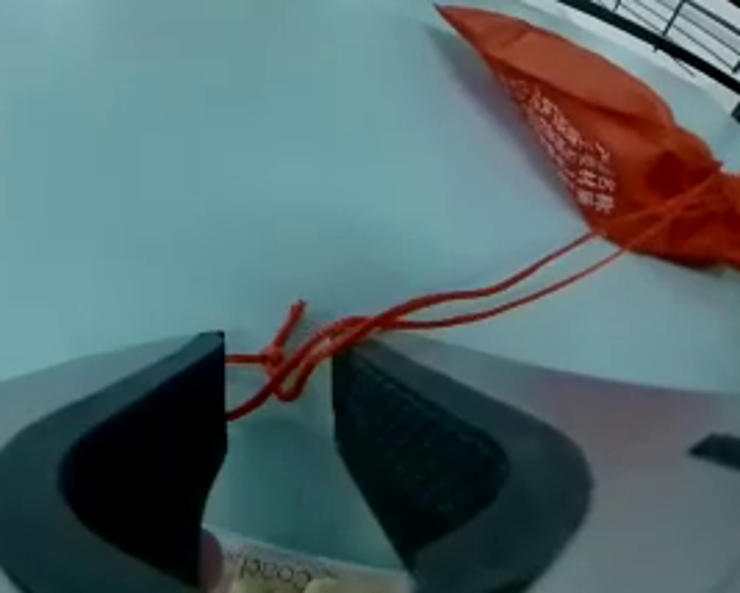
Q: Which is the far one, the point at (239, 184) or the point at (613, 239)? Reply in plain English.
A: As for the point at (239, 184) and the point at (613, 239), the farther away is the point at (613, 239).
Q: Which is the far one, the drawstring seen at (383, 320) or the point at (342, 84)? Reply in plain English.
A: As for the drawstring seen at (383, 320) and the point at (342, 84), the farther away is the point at (342, 84).
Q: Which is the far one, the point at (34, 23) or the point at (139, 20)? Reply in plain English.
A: As for the point at (34, 23) and the point at (139, 20), the farther away is the point at (139, 20).
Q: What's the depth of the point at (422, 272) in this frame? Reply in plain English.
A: The point at (422, 272) lies at roughly 6.7 in from the camera.
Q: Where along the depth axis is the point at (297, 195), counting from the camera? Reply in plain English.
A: In camera coordinates, the point at (297, 195) has a depth of 6.6 in.
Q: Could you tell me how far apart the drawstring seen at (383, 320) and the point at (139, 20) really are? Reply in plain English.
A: The distance of the drawstring seen at (383, 320) from the point at (139, 20) is about 9.1 in.
